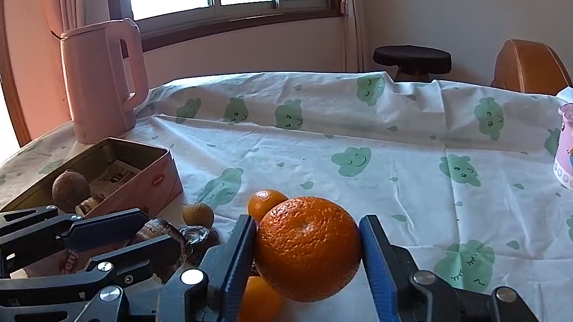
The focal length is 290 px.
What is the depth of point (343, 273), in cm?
10.0
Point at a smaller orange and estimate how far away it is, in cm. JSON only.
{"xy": [261, 303], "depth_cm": 14.6}
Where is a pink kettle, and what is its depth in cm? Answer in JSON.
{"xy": [103, 103], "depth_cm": 41.9}
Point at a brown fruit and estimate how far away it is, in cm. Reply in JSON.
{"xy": [197, 214], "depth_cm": 22.6}
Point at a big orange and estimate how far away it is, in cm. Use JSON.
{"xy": [308, 242], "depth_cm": 10.2}
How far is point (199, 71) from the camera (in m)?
1.366
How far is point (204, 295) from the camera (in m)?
0.072
